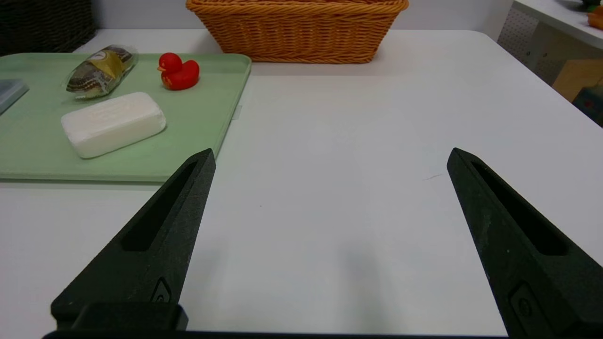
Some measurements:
Judging from the image, how far is the surface at (304, 139) from the surface at (214, 146)?
A: 3.5 inches
B: 2.0 inches
Answer: A: 3.5 inches
What's the range from the camera to the surface at (234, 191)?
A: 10.2 inches
B: 22.4 inches
Answer: A: 10.2 inches
Does the surface at (214, 146) appear deeper in the image than the surface at (257, 242)?
A: Yes
B: No
Answer: A: Yes
Please give distance of the surface at (257, 242) from the surface at (20, 274).
A: 3.8 inches
B: 2.3 inches
C: 6.3 inches
Answer: C: 6.3 inches
At what distance from the camera does the surface at (20, 274) appear?
A: 14.3 inches
B: 8.1 inches
C: 25.6 inches
Answer: B: 8.1 inches
Does the gap between the lens and the surface at (228, 178) exceed 6 inches?
A: No
B: Yes
Answer: B: Yes
Roughly how much farther back than the surface at (304, 139) is the surface at (9, 105)?
A: 1.9 inches
B: 1.0 inches
C: 3.6 inches
D: 6.8 inches
Answer: A: 1.9 inches
How much distance lies between the surface at (228, 178) and the surface at (9, 105), point to point?
A: 6.1 inches
B: 12.3 inches
Answer: B: 12.3 inches
